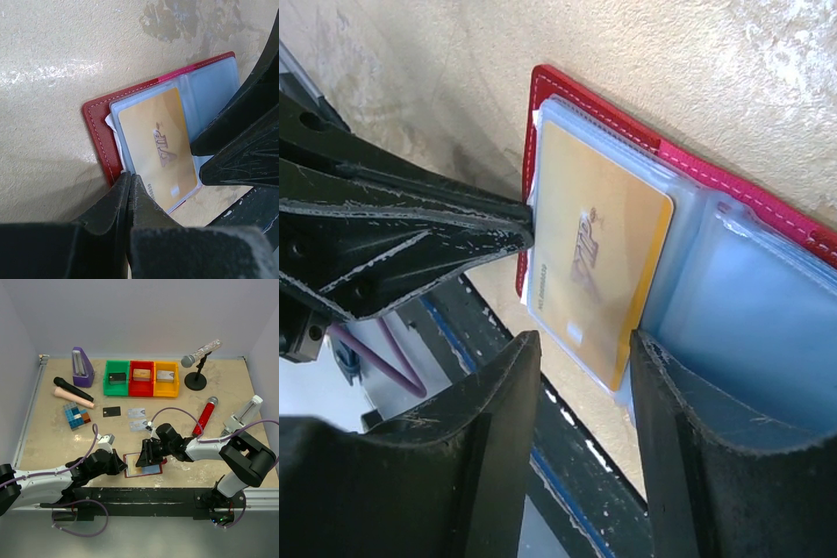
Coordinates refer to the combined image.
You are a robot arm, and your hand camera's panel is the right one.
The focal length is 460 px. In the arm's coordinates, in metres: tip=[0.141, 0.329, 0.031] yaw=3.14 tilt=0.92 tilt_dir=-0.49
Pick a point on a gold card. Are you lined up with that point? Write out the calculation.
Gold card: at (595, 249)
Spot straight below the gripper: (609, 327)
Gap right in the picture ≈ -0.006 m
Gap up in the picture ≈ 0.027 m
Picture right, in the arm's axes = (cos(yaw), sin(yaw)) = (cos(3.14), sin(3.14)) = (-1.000, 0.002)
Picture up, in the arm's axes = (-sin(yaw), cos(yaw)) = (-0.002, -1.000)
Move = gap right * picture right + gap up * picture up = -0.006 * (-1.000, 0.002) + 0.027 * (-0.002, -1.000) = (0.006, -0.027) m
Target = tip + move = (0.141, 0.329) + (0.006, -0.027) = (0.147, 0.302) m
Length of the move = sqrt(0.006^2 + (-0.027)^2) = 0.028 m
Lined up (within 0.02 m)? 0.028 >= 0.02, so no
